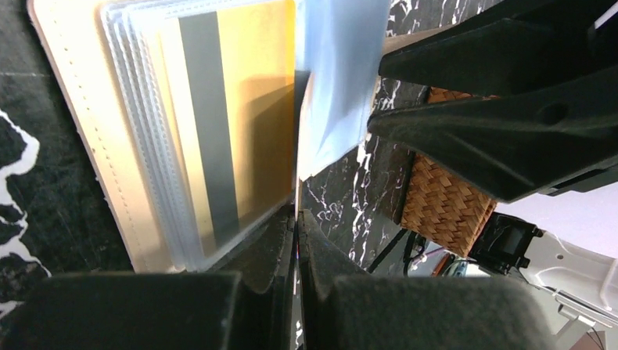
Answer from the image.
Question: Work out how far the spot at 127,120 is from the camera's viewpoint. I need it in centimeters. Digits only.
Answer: 9.4

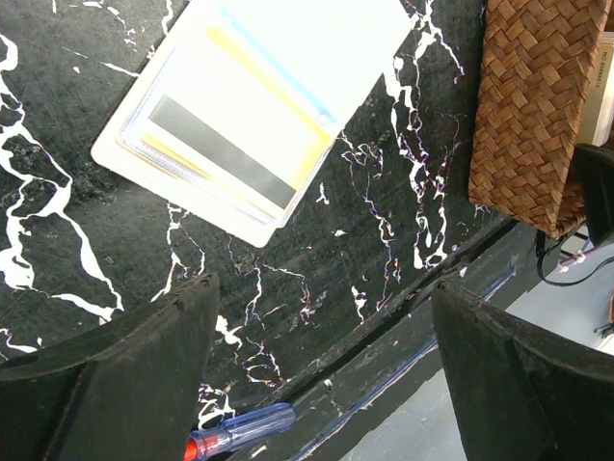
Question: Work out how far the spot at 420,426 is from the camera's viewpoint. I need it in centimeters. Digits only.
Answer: 49.0

